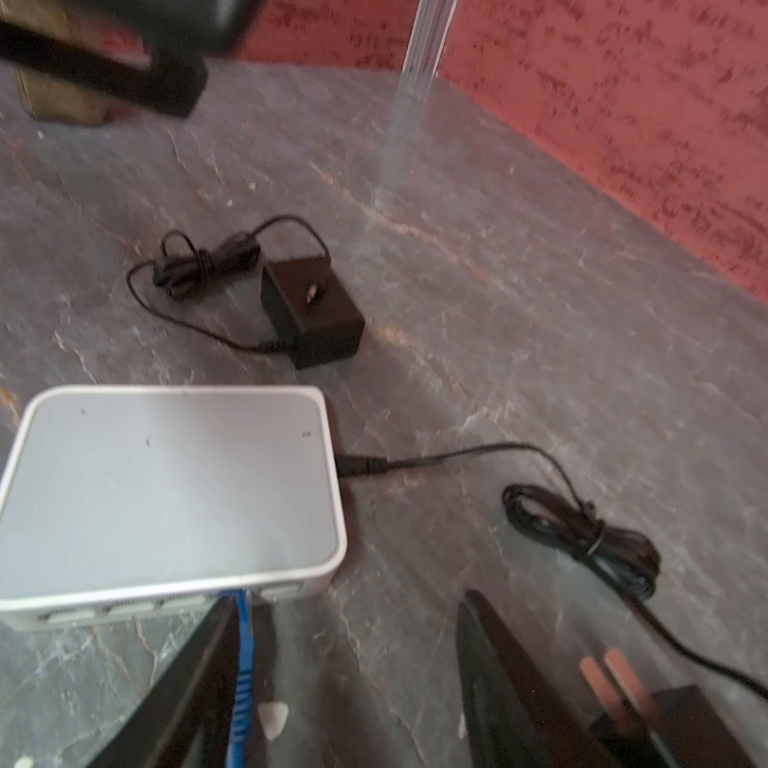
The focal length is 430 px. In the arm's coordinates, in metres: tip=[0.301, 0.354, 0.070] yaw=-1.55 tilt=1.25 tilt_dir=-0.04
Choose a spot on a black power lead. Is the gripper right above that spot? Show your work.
Black power lead: at (561, 523)
Spot straight below the gripper: (305, 681)
Offset right in the image: about 0.101 m
Offset up in the image: about 0.052 m
Image right, in the arm's axes = (cos(yaw), sin(yaw)) = (cos(-1.55), sin(-1.55)) = (0.021, -1.000)
Image up, in the arm's axes = (-sin(yaw), cos(yaw)) = (1.000, 0.021)
Move = offset right * image right + offset up * image up = 0.101 * (0.021, -1.000) + 0.052 * (1.000, 0.021) = (0.054, -0.100) m
Goal = tip + move = (0.301, 0.354) + (0.054, -0.100) = (0.355, 0.254) m
Length of the move = sqrt(0.054^2 + (-0.100)^2) = 0.114 m
Lined up (within 0.02 m)? 0.114 >= 0.02, so no
